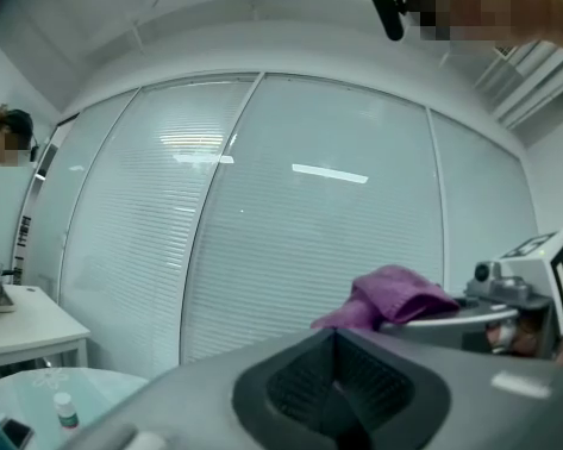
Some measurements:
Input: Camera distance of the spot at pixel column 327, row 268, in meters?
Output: 0.684 meters.
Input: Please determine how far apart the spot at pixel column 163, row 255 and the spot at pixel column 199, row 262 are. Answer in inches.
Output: Roughly 7.5 inches.
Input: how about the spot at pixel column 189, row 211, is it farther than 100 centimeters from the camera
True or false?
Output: False
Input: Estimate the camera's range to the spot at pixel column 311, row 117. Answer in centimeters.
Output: The depth is 92.1 centimeters.
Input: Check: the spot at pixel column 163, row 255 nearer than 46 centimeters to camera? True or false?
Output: False
